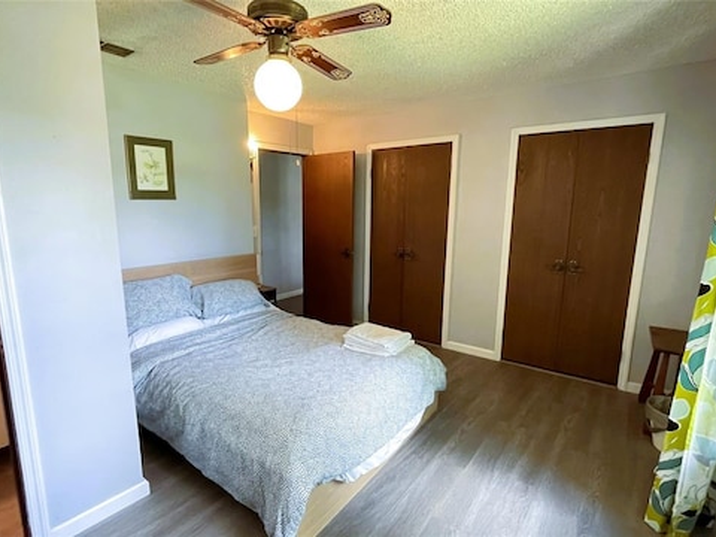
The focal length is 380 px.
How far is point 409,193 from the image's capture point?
3.91m

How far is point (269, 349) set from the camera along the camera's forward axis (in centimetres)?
238

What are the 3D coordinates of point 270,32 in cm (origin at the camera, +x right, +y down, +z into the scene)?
(-39, -106, 169)

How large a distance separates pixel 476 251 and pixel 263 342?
216 cm

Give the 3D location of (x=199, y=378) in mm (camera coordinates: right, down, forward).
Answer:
(-842, 578, 1988)

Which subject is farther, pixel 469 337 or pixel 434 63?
pixel 469 337

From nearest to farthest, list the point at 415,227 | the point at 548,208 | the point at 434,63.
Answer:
the point at 434,63 < the point at 548,208 < the point at 415,227

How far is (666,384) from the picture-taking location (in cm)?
290

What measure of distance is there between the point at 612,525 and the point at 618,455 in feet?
2.05

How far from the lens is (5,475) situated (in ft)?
6.61

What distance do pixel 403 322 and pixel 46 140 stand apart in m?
3.39

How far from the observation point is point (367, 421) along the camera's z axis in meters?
1.80

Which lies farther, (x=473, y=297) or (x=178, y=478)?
(x=473, y=297)

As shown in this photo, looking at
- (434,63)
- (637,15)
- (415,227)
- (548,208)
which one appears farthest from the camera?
(415,227)

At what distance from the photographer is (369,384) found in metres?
1.97

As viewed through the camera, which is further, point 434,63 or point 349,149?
point 349,149

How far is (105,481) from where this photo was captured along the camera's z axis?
1.72m

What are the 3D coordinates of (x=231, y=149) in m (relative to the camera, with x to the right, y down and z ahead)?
(-1.13, -1.06, 3.36)

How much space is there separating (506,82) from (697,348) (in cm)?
233

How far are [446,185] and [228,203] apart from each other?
2.05 metres

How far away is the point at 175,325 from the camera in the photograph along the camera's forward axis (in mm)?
2587

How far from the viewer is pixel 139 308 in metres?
2.50

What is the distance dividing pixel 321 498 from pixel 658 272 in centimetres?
283
